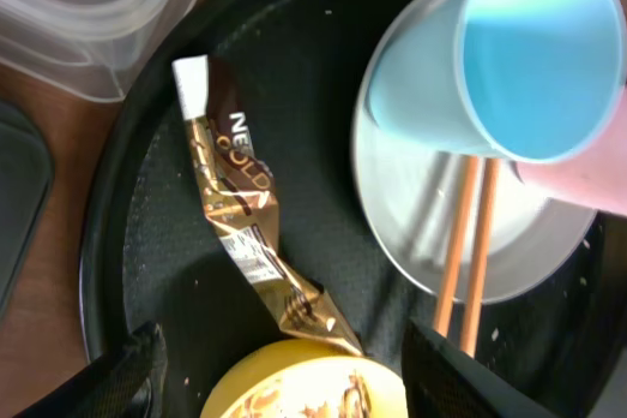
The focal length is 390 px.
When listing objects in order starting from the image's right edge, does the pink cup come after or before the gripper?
before
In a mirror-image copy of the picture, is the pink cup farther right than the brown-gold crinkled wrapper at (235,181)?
no
